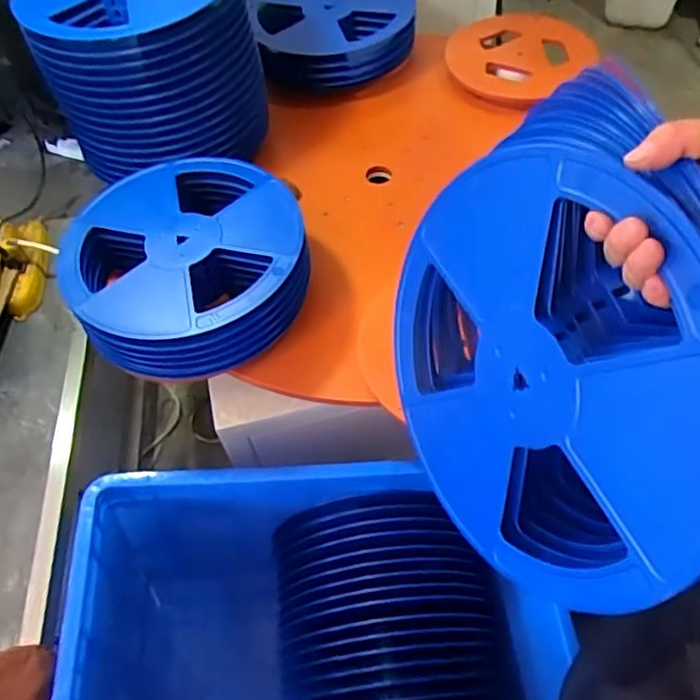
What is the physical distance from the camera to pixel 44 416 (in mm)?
905

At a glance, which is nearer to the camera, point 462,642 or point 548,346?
point 548,346

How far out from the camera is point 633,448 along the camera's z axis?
1.289 feet

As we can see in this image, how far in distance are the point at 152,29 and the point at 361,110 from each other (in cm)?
44.2

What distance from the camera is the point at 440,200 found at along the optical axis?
1.669 ft

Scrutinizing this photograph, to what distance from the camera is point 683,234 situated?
34.9cm

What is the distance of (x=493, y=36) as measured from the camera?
1.240 meters

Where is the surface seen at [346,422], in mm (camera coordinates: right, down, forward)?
(-5, 115, 1003)

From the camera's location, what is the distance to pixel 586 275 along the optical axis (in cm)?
46.6

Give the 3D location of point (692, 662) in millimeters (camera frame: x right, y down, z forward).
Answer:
(215, 197, 398)

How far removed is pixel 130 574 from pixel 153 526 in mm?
189

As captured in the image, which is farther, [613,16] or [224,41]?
[613,16]

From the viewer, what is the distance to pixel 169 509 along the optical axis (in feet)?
2.868

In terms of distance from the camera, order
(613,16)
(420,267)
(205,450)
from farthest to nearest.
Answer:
(613,16) > (205,450) > (420,267)

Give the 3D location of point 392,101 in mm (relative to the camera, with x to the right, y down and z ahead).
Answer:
(79, -461, 1176)

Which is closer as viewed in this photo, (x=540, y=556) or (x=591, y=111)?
(x=591, y=111)

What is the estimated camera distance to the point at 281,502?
899 millimetres

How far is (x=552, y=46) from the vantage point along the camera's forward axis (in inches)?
47.16

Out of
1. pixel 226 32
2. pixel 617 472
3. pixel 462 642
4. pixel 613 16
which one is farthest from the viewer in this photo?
pixel 613 16

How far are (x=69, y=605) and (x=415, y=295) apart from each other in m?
0.542

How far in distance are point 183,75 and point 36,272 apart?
39.7 cm

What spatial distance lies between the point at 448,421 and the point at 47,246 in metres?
0.794

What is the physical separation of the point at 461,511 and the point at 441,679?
1.151 feet
